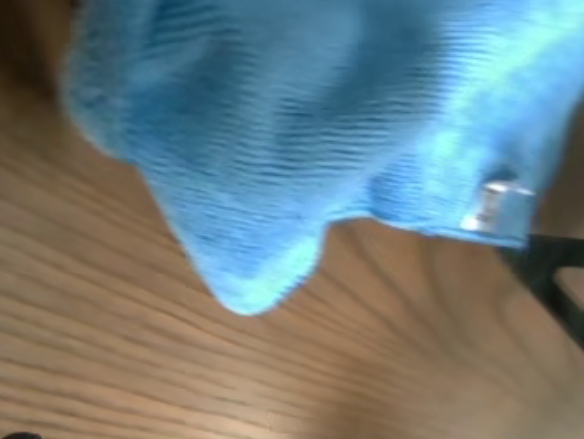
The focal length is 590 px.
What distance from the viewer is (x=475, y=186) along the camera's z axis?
0.878 feet

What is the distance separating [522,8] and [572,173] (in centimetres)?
16.1

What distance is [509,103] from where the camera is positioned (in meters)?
0.26

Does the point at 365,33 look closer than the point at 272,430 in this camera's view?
Yes

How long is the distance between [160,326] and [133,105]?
0.10 metres

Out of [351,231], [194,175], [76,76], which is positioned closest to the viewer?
[76,76]

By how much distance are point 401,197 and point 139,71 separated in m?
0.13

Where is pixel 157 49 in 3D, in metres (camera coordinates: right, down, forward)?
(-0.028, -0.035, 0.123)

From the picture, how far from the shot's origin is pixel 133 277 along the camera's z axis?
7.16 inches

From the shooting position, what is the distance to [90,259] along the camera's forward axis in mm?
170

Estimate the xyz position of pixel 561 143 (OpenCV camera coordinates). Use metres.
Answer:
(0.139, -0.039, 0.300)

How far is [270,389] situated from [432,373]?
0.12m

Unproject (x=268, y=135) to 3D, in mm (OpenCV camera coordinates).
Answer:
(-5, -19, 137)

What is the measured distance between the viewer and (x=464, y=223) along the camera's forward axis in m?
0.27

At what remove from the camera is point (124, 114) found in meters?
0.12

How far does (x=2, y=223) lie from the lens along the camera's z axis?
151 mm

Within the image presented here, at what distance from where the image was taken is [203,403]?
0.735ft

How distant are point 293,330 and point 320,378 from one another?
1.57 inches

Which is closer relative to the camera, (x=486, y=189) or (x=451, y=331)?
(x=486, y=189)

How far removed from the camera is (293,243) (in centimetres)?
16.4

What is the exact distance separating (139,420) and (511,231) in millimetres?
196

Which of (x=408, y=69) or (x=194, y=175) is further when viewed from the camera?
(x=408, y=69)

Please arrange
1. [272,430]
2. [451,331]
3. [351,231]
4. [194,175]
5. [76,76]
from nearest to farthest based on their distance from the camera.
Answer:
[76,76]
[194,175]
[351,231]
[272,430]
[451,331]
